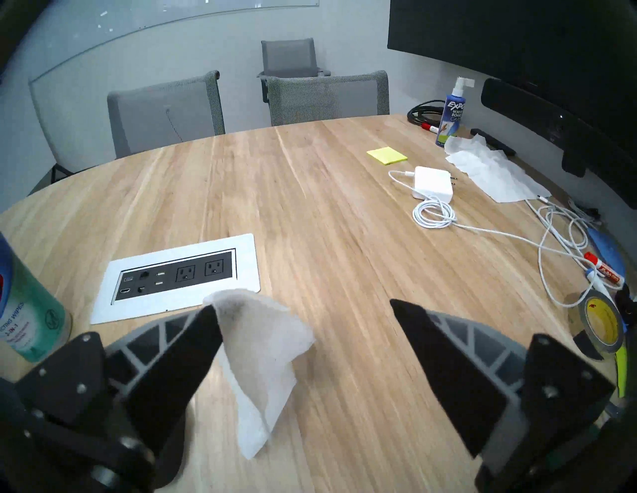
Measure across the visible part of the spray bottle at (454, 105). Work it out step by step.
Physical size ≈ 18.9 cm
Edge pixels: (440, 146), (464, 78)
Size in the image = √((464 - 440)² + (146 - 78)²) = 72 px
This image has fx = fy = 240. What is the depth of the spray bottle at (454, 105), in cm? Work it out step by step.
Distance = focal length · physical size / size in the image = 240 · 18.9 / 72 = 63.0 cm
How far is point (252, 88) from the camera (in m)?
2.108
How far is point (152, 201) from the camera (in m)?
0.485
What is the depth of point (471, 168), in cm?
55.3
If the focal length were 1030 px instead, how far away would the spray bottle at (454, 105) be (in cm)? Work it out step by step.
Distance = focal length · physical size / size in the image = 1030 · 18.9 / 72 = 270.4 cm
